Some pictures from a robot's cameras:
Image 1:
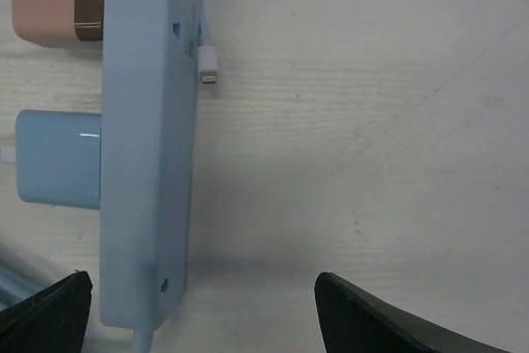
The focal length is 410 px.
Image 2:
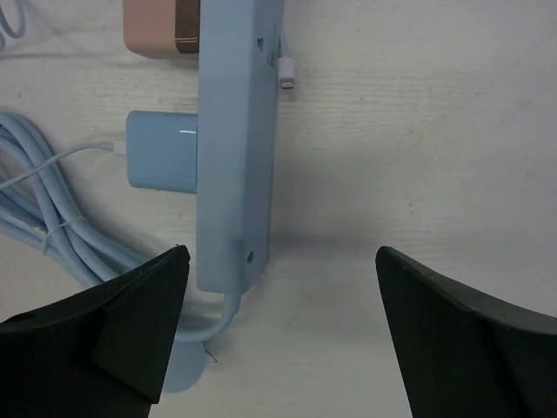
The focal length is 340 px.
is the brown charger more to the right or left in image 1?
left
